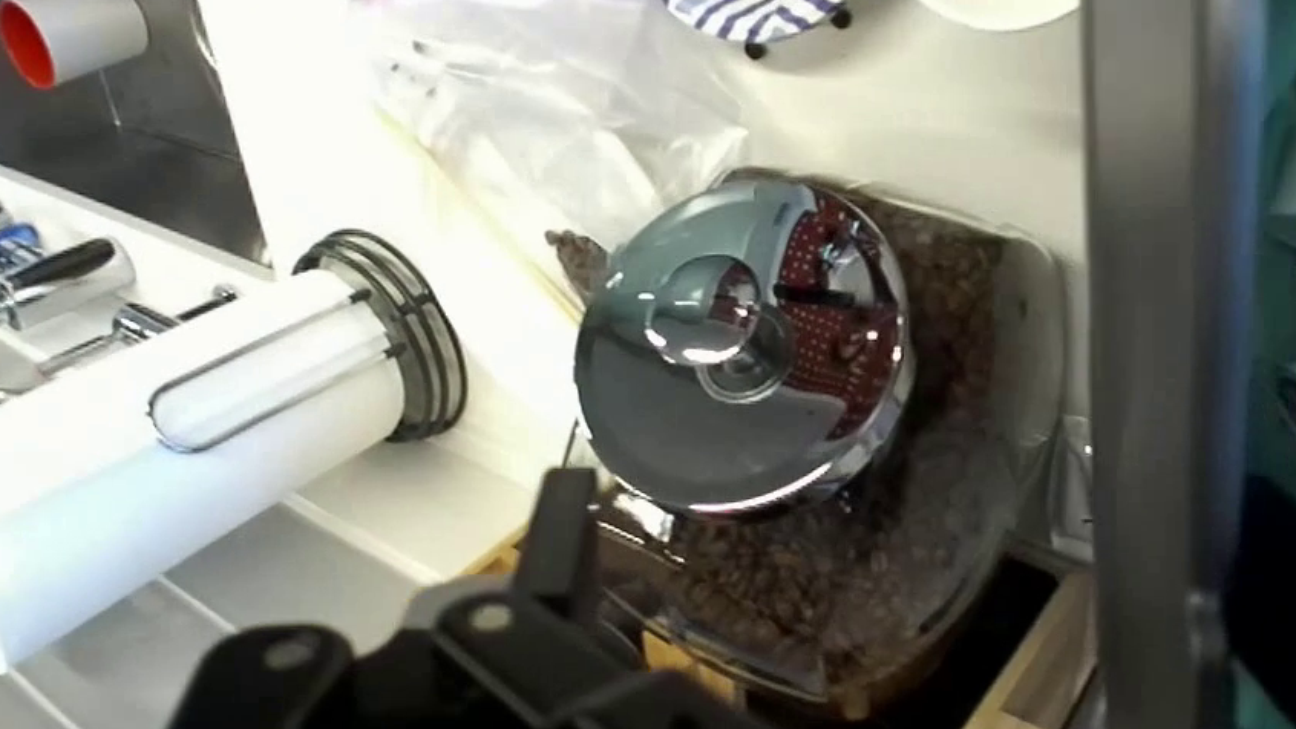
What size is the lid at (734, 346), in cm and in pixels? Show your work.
True size ≈ 12.2 cm
Endpoints: (577, 381), (907, 309)
Size in pixels = √((907 - 577)² + (381 - 309)²) = 338 px
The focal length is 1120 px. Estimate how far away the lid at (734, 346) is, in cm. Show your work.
Distance from the camera = focal length × true size / size in pixels = 1120 × 12.2 / 338 = 40.4 cm
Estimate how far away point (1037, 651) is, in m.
0.503
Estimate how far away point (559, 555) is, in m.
0.131
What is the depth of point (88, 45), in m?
1.185
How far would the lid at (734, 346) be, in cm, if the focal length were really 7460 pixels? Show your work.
Distance from the camera = focal length × true size / size in pixels = 7460 × 12.2 / 338 = 269.3 cm
